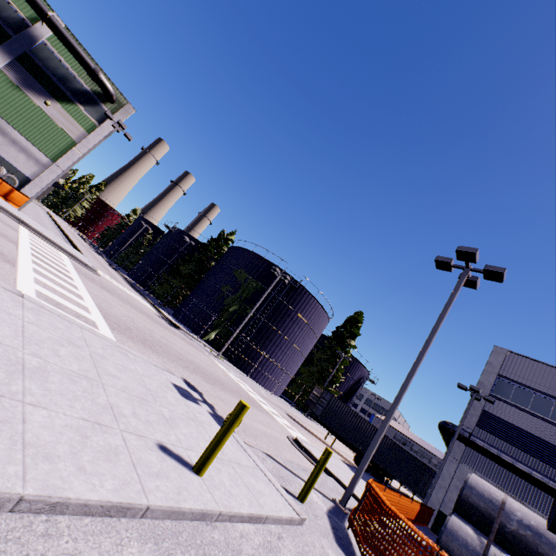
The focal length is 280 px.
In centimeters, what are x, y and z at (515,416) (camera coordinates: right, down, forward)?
(1796, 1047, 2102)

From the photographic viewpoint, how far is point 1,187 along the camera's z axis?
1911 cm

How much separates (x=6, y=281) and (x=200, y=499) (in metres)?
6.95

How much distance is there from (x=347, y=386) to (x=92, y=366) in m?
47.8

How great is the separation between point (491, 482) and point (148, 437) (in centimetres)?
2574

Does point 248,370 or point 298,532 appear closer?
point 298,532

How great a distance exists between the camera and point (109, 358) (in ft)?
19.8

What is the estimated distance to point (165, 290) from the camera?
41.1 meters

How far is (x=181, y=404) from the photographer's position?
6.55m

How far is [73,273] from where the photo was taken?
14.2 m

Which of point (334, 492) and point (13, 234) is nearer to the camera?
point (334, 492)

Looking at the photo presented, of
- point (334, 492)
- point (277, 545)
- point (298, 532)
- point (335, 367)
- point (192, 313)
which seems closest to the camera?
point (277, 545)

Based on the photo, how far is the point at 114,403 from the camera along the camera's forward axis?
4395 mm

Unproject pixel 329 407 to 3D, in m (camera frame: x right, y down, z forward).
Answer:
(4.56, 11.46, 24.53)

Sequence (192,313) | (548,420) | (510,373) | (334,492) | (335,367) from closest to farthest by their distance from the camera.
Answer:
1. (334,492)
2. (548,420)
3. (510,373)
4. (192,313)
5. (335,367)

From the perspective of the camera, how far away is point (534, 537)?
32.0ft

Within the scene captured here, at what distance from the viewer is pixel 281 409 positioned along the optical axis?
25.3 meters

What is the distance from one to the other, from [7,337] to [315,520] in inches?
275

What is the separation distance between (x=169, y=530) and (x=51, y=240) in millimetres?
20799

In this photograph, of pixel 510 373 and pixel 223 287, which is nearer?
pixel 510 373

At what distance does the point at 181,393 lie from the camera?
7.30 metres

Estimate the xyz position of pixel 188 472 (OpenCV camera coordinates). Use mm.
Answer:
(-1318, 2846, 4074)

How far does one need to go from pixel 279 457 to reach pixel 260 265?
26.0 m
